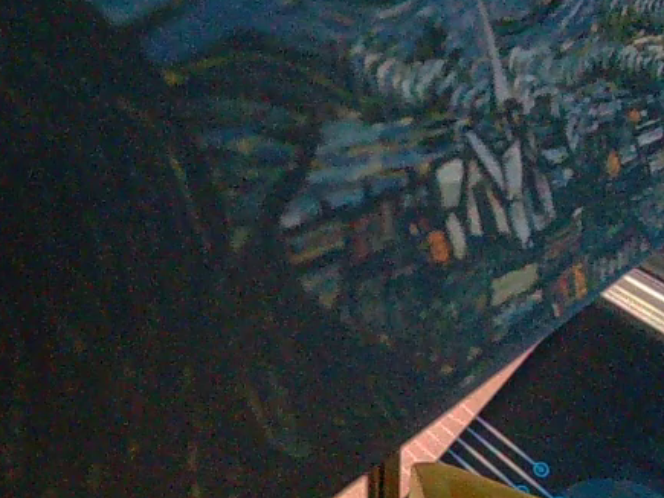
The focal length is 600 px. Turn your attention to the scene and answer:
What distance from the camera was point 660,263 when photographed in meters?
0.723

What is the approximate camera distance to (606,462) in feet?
2.281

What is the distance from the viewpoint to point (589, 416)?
725mm

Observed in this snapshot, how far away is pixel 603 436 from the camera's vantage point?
71.0 cm

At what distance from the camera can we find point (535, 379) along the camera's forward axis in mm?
763

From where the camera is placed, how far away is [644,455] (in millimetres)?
689
